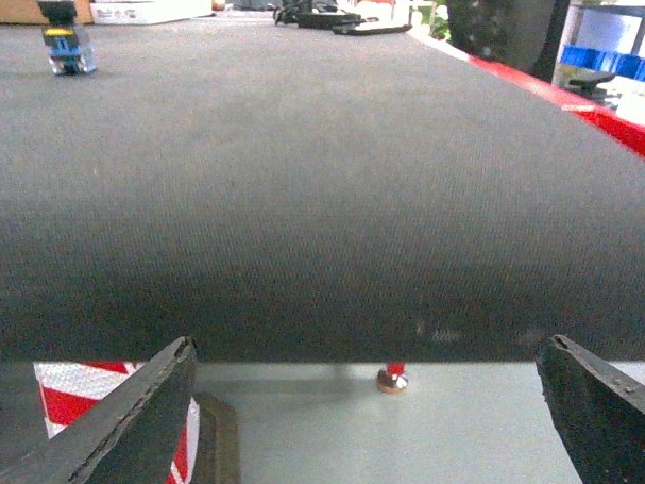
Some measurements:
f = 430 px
If I'm looking through this camera, how far away is the point at <370, 150>? Answer: 217 mm
How far does the point at <430, 310> lie from the point of view of this shot? Answer: 176 mm
How far off is the point at <465, 279> from whoever took this picture? Answer: 173 mm
Who is nearer to the camera, the point at <382, 99> or the point at <203, 235>? Answer: The point at <203, 235>
How far back from the lens is the point at <399, 230>? Answer: 175 mm
the depth at the point at <3, 261>? Answer: 167 mm
Using depth, how far is the point at <370, 150> from the point at <430, 310>? Answer: 88 mm
